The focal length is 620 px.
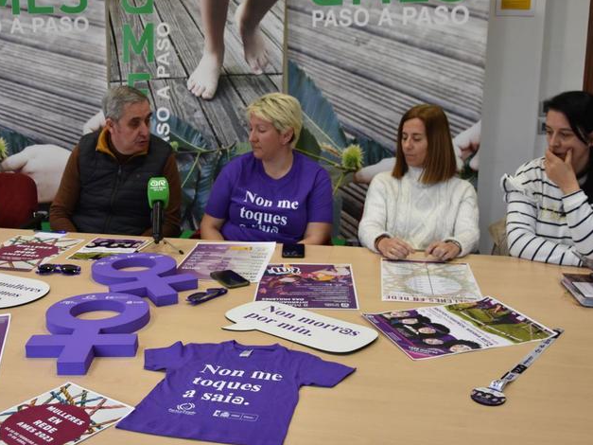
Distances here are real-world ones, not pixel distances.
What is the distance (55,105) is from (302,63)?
1.58 m

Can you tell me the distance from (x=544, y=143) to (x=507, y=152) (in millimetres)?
217

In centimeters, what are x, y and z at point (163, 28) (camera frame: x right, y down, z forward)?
(-78, -113, 358)

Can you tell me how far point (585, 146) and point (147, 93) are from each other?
2.39 metres

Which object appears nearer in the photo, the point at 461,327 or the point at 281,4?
the point at 461,327

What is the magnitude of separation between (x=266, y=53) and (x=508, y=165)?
5.02 feet

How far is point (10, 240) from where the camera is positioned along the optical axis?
2.34 m

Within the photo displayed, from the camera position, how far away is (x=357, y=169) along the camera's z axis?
3582 mm

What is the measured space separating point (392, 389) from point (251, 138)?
1.72m

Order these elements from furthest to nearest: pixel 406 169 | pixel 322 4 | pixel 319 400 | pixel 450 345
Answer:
pixel 322 4 → pixel 406 169 → pixel 450 345 → pixel 319 400

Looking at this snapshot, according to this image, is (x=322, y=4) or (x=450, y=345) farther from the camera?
(x=322, y=4)

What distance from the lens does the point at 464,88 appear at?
134 inches

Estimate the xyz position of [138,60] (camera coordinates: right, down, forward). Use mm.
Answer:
(-936, -962, 3632)

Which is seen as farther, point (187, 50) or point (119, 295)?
point (187, 50)

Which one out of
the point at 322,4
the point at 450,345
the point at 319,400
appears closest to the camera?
the point at 319,400

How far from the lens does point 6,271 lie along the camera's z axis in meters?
1.97

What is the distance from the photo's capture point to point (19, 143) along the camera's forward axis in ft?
12.8

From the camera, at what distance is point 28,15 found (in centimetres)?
375

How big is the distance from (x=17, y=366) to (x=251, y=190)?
1615mm

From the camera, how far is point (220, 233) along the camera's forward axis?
9.39 ft

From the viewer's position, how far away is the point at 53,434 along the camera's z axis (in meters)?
1.07

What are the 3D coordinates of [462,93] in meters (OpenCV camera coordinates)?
(0.89, -0.69, 3.41)

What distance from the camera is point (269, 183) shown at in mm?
2823
